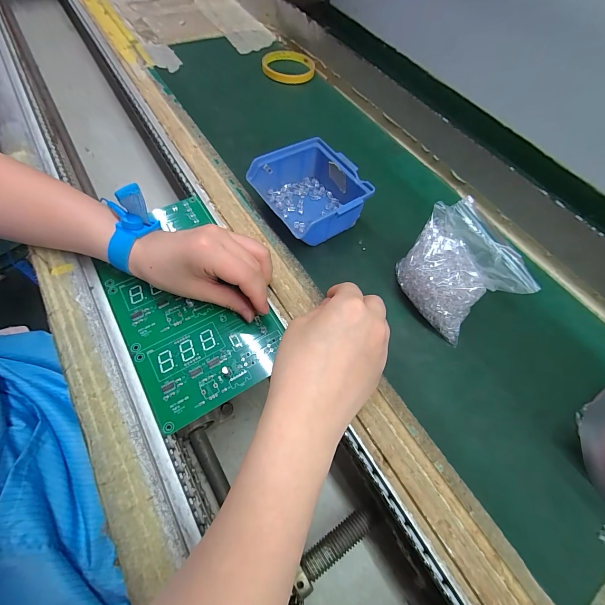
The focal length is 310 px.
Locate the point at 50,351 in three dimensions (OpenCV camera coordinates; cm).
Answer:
(-29.9, 5.8, 36.2)

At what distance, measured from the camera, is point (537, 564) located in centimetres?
20.3

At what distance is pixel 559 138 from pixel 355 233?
7.220 feet

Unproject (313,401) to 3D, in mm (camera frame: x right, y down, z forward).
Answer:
(7, 57, 177)

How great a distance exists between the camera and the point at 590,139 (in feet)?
5.37

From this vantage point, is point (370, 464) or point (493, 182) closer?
point (370, 464)

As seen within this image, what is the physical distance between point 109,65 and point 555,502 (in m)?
0.77

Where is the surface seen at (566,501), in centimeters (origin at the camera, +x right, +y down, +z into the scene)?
(19.4, 14.6, 22.4)

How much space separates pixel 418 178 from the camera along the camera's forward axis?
0.39m

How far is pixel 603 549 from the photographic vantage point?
211 millimetres

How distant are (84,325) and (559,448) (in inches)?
15.85

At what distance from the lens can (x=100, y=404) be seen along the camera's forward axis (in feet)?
0.77

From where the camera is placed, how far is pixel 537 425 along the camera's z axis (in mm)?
250

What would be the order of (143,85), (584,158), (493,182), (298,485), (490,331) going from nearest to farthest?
(298,485) < (490,331) < (493,182) < (143,85) < (584,158)

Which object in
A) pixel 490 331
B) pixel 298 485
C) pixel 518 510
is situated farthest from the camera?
pixel 490 331

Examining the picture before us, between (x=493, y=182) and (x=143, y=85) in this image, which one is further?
(x=143, y=85)

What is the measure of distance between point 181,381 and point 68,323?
0.11 meters

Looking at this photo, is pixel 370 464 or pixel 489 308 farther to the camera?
pixel 489 308

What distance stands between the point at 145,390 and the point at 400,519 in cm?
22.0

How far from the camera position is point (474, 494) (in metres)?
0.22

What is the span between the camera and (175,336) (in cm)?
27.4

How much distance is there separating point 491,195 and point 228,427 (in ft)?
1.29

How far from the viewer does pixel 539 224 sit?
1.047 feet
